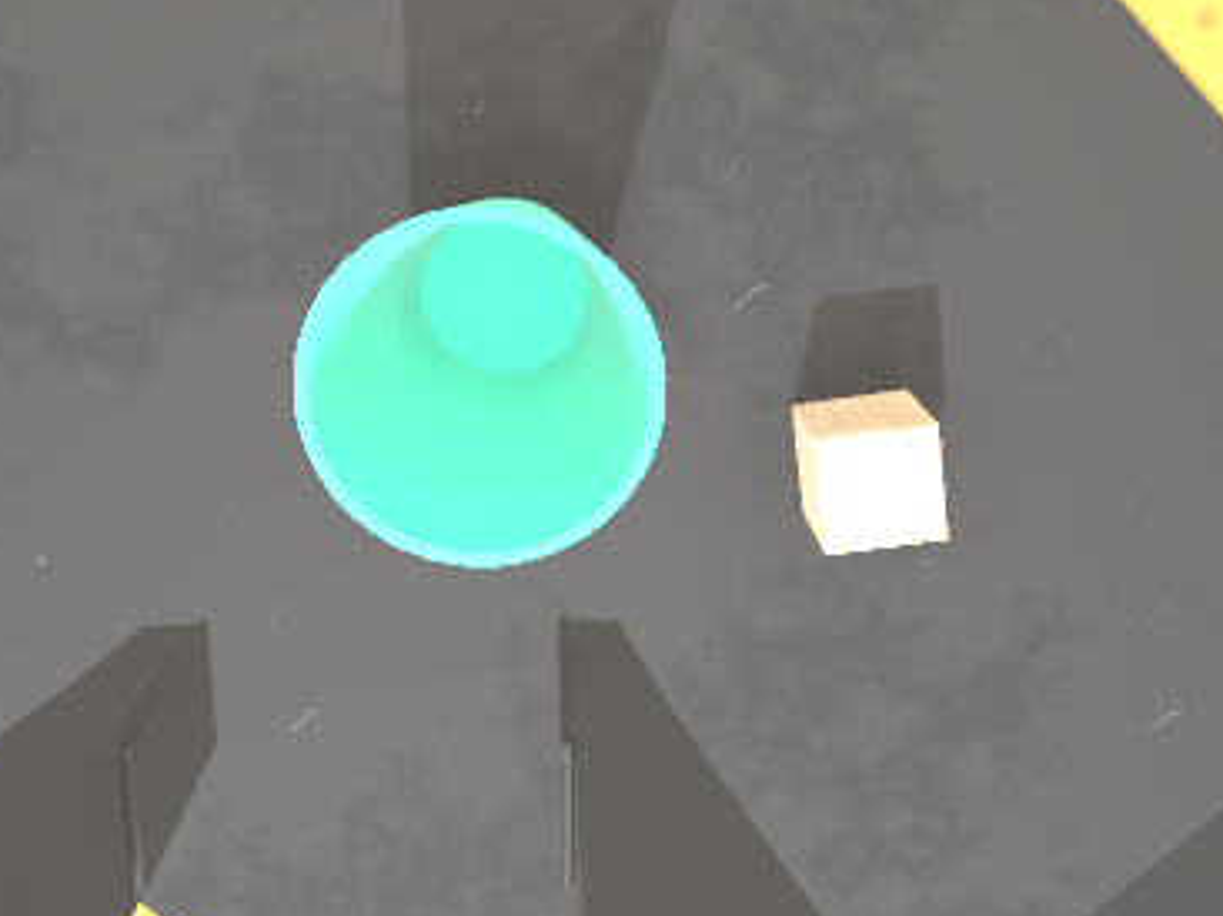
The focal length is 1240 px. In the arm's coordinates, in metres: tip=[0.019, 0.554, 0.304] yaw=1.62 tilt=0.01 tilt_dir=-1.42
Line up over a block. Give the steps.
Block: pixel (870, 473)
Where the gripper would land: (494, 293)
Gap right in the image ≈ 0.105 m
Gap up in the image ≈ -0.046 m
Image right, in the arm's axes = (cos(yaw), sin(yaw)) = (cos(1.62), sin(1.62)) = (-0.049, 0.999)
Image up, in the arm's axes = (-sin(yaw), cos(yaw)) = (-0.999, -0.049)
Move = gap right * image right + gap up * image up = 0.105 * (-0.049, 0.999) + (-0.046) * (-0.999, -0.049) = (0.041, 0.107) m
Goal = tip + move = (0.019, 0.554) + (0.041, 0.107) = (0.060, 0.661) m
Length of the move = sqrt(0.041^2 + 0.107^2) = 0.115 m
Lined up already (within 0.02 m)? 0.115 >= 0.02, so no
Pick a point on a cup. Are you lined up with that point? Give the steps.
Cup: pixel (479, 386)
Where the gripper would land: (494, 293)
Gap right in the image ≈ -0.004 m
Gap up in the image ≈ -0.025 m
Image right, in the arm's axes = (cos(yaw), sin(yaw)) = (cos(1.62), sin(1.62)) = (-0.049, 0.999)
Image up, in the arm's axes = (-sin(yaw), cos(yaw)) = (-0.999, -0.049)
Move = gap right * image right + gap up * image up = -0.004 * (-0.049, 0.999) + (-0.025) * (-0.999, -0.049) = (0.025, -0.003) m
Goal = tip + move = (0.019, 0.554) + (0.025, -0.003) = (0.044, 0.551) m
Length of the move = sqrt(0.025^2 + (-0.003)^2) = 0.025 m
Lined up (within 0.02 m)? 0.025 >= 0.02, so no
